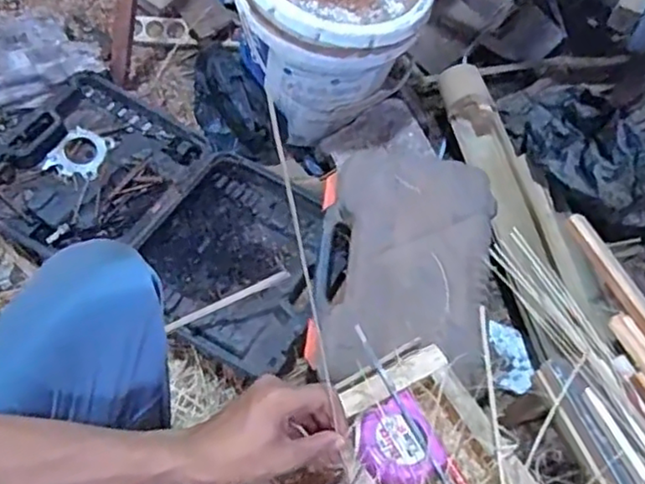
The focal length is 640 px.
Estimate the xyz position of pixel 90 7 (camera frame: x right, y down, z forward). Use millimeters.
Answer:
(-490, -497, 1294)

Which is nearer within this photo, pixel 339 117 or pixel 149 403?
pixel 149 403

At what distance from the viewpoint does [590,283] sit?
999mm

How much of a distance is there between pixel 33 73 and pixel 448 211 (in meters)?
0.727

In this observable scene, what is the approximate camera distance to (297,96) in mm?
1038

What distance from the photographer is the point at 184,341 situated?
0.922 meters

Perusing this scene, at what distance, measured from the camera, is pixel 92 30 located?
1.210 m

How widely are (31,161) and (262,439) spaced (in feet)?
2.391

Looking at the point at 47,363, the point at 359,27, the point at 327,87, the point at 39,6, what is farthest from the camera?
the point at 39,6

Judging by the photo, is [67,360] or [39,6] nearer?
[67,360]

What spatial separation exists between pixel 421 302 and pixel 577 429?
0.860ft

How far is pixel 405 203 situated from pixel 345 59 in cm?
22.9

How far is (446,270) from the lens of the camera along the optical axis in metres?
0.884

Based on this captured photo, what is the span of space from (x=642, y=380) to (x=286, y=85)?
63.8 cm

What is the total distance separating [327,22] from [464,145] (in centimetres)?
39.9

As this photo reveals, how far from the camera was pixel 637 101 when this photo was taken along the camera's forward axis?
1161 millimetres

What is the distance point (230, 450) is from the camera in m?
0.485

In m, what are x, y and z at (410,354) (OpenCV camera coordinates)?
(0.093, 0.118, 0.717)

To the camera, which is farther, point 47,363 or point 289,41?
point 289,41

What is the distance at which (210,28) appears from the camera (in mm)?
1239

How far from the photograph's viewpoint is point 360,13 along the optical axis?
3.017 ft

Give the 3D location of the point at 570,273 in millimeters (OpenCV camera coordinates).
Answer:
(379, 43, 1018)

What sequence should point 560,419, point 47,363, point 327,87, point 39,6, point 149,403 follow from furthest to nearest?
point 39,6 > point 327,87 > point 560,419 > point 149,403 > point 47,363
